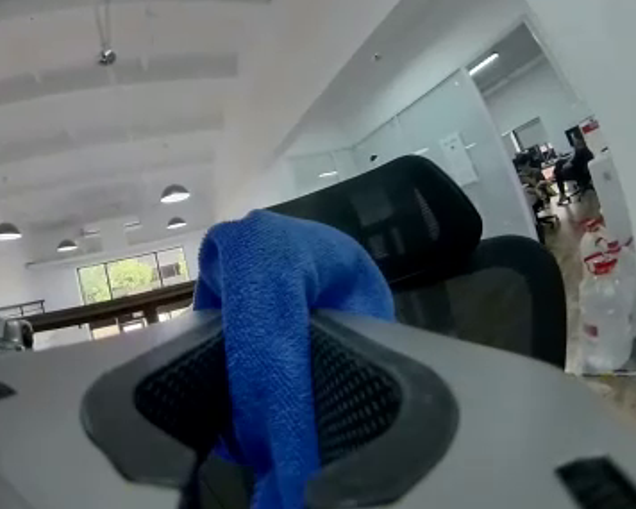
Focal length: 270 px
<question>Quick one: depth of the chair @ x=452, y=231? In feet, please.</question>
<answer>1.0</answer>
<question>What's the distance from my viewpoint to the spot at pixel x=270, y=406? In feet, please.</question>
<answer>0.3</answer>
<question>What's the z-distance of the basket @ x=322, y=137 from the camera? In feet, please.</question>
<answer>No basket in this image</answer>
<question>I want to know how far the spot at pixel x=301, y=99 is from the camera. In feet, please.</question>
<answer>7.5</answer>
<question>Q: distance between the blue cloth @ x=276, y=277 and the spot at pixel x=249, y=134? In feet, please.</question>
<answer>13.3</answer>
